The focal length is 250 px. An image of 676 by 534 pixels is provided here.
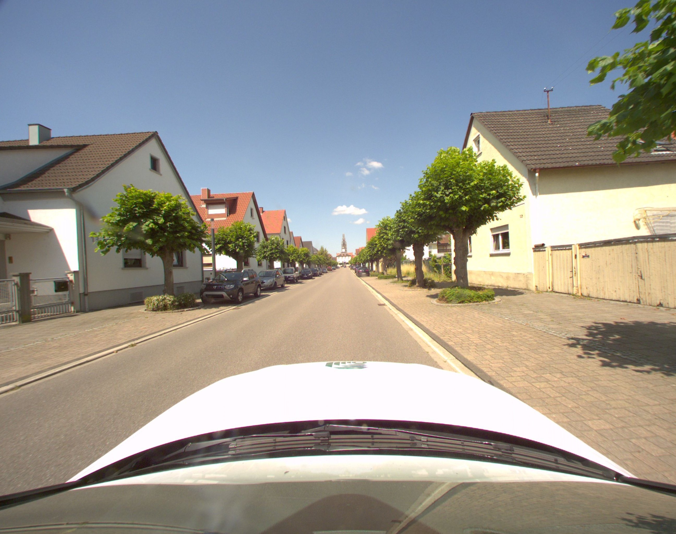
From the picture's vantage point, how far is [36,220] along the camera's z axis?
10.2 m

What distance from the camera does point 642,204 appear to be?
10.1 metres

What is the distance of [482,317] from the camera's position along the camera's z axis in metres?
6.49

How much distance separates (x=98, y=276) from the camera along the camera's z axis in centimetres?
1094

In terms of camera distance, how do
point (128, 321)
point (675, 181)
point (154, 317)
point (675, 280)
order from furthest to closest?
point (675, 181) → point (154, 317) → point (128, 321) → point (675, 280)

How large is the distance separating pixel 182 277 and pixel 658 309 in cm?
2059

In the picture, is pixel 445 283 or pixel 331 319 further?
pixel 445 283

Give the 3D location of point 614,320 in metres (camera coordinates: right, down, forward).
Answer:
(5.66, 1.14, 5.28)

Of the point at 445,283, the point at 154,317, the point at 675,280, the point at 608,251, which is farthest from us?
the point at 445,283

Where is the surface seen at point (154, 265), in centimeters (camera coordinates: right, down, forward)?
(-1050, -1, 1408)

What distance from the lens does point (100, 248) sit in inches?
365

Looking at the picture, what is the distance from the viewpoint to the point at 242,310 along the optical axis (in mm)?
10303

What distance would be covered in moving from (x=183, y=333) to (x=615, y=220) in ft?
52.2

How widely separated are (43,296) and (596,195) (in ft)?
74.1

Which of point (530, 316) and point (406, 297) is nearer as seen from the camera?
point (530, 316)

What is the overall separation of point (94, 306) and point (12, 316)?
2536 mm

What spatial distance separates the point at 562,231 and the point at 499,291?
3292mm

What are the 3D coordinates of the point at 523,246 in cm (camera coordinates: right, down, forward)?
(764, -79, 1070)

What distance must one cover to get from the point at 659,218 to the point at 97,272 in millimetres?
22793

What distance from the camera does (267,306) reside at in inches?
426

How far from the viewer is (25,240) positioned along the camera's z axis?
10246mm

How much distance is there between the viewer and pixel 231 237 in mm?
16360

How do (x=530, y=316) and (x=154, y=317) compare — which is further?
(x=154, y=317)
